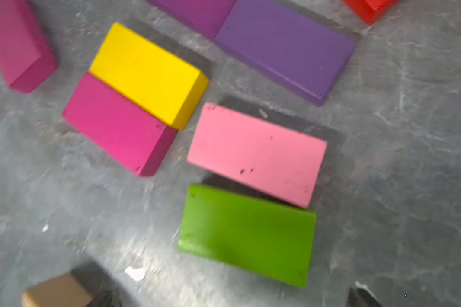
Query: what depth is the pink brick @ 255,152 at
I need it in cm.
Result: about 13.4 centimeters
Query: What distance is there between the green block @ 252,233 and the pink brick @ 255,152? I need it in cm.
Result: about 3.4 centimeters
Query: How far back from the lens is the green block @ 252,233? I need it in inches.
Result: about 5.1 inches
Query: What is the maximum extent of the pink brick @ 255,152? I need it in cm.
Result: about 6.0 centimeters
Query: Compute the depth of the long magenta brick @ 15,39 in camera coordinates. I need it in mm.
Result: about 179 millimeters
